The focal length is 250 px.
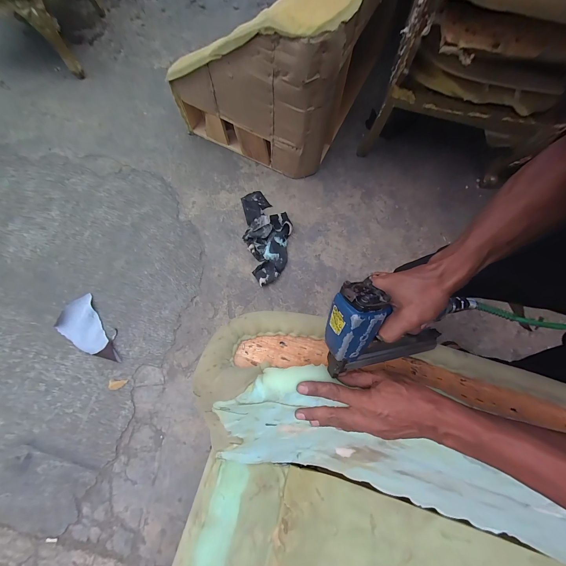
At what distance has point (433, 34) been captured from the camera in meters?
0.67

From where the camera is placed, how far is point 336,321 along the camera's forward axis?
0.28 meters

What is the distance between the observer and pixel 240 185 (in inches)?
45.54

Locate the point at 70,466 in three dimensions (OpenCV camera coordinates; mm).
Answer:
(-765, 661, 887)

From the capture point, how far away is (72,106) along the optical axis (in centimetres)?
123.1

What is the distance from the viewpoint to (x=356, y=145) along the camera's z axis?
127.9 centimetres

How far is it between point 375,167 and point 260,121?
0.58 meters

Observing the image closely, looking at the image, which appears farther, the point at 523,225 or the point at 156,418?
the point at 156,418

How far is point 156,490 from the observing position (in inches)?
34.31

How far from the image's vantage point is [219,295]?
3.424ft

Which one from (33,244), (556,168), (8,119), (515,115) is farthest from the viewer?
(8,119)

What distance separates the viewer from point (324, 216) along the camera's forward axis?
113.2 cm

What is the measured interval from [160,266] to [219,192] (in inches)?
16.94

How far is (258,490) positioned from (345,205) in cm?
111.4

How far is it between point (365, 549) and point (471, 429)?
0.73m

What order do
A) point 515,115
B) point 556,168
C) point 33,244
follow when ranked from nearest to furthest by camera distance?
point 556,168 < point 515,115 < point 33,244

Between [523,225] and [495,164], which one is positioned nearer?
[523,225]

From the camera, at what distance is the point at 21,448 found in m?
0.90

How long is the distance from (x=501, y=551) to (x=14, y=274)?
6.365 feet

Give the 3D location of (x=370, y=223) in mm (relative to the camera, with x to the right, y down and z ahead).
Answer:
(400, -269, 1125)

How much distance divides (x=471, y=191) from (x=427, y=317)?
123.9 cm

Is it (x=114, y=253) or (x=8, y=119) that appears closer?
(x=114, y=253)

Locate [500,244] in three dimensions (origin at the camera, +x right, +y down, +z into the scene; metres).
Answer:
(0.245, -0.044, 0.278)
